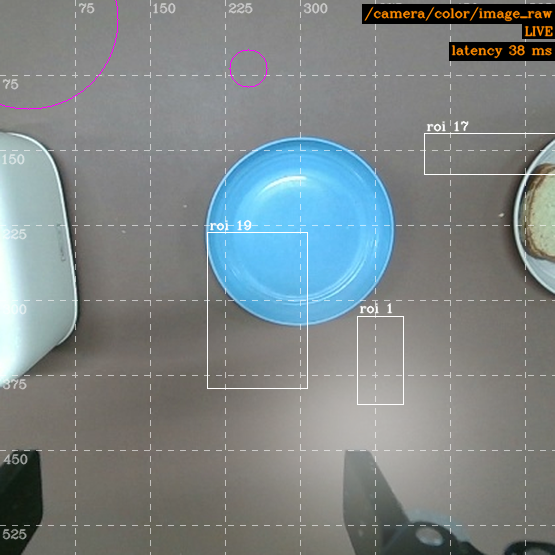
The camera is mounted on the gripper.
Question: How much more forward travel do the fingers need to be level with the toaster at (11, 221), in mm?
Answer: About 253 millimetres

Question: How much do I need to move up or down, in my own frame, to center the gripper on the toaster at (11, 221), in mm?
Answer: Up: 76 millimetres

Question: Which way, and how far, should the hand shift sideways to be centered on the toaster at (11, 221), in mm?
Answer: Left: 163 millimetres

